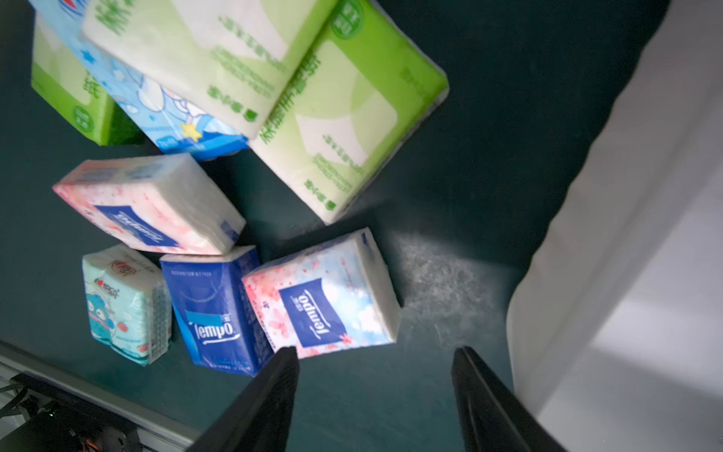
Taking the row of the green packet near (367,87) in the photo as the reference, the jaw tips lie below it.
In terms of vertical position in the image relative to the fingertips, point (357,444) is further down.
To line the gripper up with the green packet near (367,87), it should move 0 inches left and 3 inches up.
